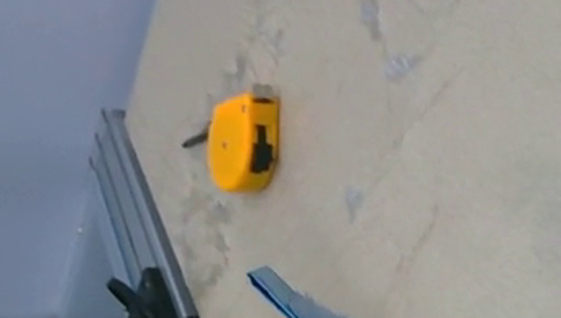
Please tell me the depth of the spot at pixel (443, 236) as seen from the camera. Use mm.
288 millimeters

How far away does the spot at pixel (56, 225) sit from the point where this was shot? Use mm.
774 millimeters

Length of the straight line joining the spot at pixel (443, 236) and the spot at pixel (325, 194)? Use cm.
9.4 centimeters

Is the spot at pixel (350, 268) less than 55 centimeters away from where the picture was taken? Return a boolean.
True

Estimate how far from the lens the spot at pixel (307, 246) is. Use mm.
383 millimeters

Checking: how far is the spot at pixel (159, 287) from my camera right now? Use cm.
55.6 centimeters

